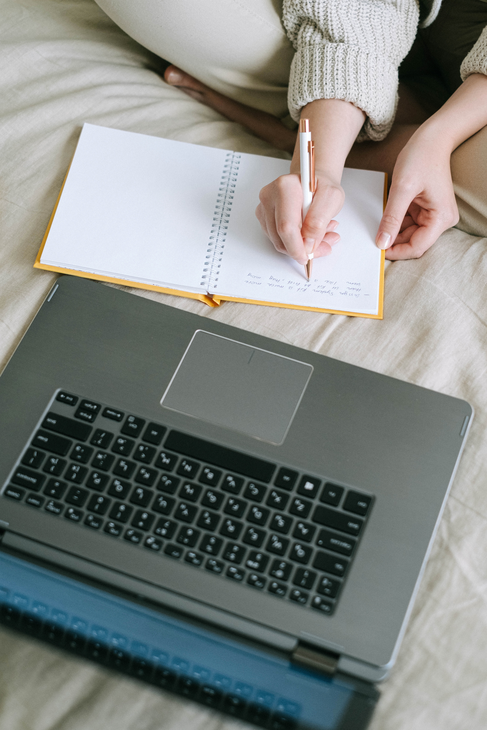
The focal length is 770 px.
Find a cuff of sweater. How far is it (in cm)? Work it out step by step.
Location: (346, 84)
Edges: (292, 63), (396, 103)
Apparent size = sqrt((396 - 292)**2 + (103 - 63)**2) = 111 px
True size ~ 10.2 cm
Depth = focal length * true size / apparent size = 770 * 10.2 / 111 = 70.8 cm
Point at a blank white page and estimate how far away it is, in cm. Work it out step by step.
Location: (136, 209)
Edges: (51, 226), (217, 190)
Apparent size = sqrt((217 - 51)**2 + (226 - 190)**2) = 170 px
True size ~ 15.4 cm
Depth = focal length * true size / apparent size = 770 * 15.4 / 170 = 69.8 cm
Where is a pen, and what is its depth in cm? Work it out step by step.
Location: (307, 176)
Edges: (305, 119), (308, 280)
Apparent size = sqrt((308 - 305)**2 + (280 - 119)**2) = 161 px
True size ~ 13.0 cm
Depth = focal length * true size / apparent size = 770 * 13.0 / 161 = 62.2 cm
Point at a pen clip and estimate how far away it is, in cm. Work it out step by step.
Location: (312, 166)
Edges: (311, 141), (312, 192)
Apparent size = sqrt((312 - 311)**2 + (192 - 141)**2) = 51 px
True size ~ 4.1 cm
Depth = focal length * true size / apparent size = 770 * 4.1 / 51 = 61.9 cm
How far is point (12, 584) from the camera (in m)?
0.549
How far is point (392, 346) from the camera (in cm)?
63.9
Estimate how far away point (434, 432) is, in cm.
58.8
